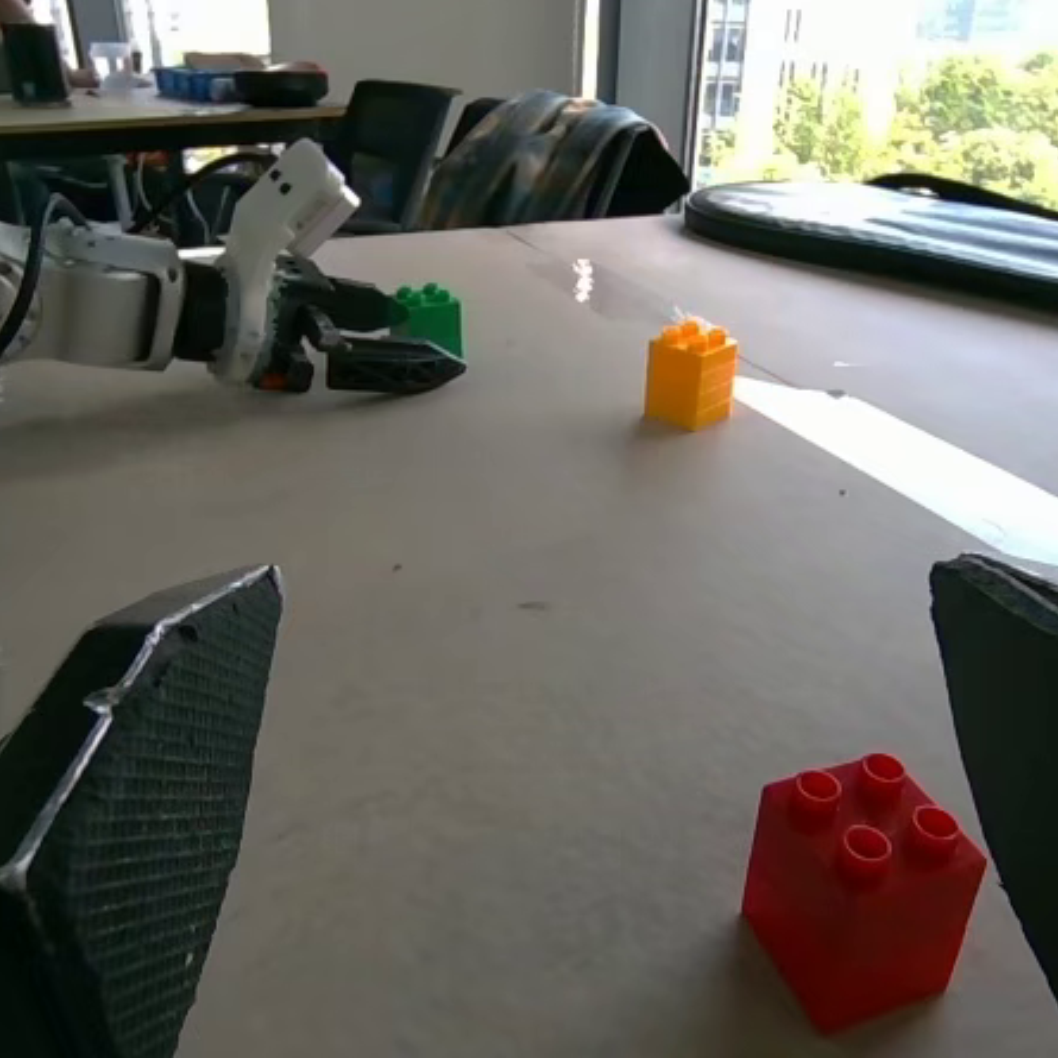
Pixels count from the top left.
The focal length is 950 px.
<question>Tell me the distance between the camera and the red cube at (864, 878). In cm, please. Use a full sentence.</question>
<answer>The estimated depth of the red cube at (864, 878) from the camera is 16.6 cm.</answer>
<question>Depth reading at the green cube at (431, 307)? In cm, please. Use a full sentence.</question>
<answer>The camera is separated from the green cube at (431, 307) by 48.4 cm.</answer>
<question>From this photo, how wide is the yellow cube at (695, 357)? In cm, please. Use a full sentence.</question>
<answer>The yellow cube at (695, 357) has a width of 4.1 cm.</answer>
